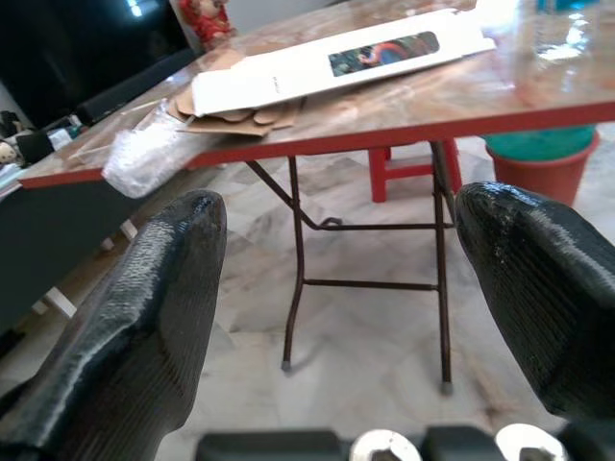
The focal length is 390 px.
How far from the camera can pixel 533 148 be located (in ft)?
3.237

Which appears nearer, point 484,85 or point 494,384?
point 484,85

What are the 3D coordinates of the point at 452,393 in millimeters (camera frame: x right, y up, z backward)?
(323, -364, -861)

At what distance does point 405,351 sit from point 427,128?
0.720 metres

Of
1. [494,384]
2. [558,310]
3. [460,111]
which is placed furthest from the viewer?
[494,384]

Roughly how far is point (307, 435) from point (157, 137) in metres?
0.458

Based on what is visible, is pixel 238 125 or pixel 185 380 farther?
pixel 238 125

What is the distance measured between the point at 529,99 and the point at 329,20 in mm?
706

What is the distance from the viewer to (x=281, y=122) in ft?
1.485

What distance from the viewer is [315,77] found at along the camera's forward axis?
451 mm

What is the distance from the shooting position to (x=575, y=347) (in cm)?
6.0

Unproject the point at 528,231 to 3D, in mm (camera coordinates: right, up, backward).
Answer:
(39, 0, -69)

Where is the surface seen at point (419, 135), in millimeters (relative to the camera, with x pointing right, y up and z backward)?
(108, 90, -374)

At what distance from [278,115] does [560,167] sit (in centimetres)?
84.0

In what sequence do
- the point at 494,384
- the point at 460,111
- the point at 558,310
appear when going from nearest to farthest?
the point at 558,310 < the point at 460,111 < the point at 494,384

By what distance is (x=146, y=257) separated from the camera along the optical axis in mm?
63

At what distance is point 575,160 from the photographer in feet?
3.137

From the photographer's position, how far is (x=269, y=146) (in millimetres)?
427

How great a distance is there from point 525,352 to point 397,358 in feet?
3.085

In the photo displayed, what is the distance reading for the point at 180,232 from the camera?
2.74 inches

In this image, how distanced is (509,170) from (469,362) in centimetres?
51.6

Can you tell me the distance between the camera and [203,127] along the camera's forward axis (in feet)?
1.452

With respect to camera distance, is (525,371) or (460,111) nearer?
(525,371)
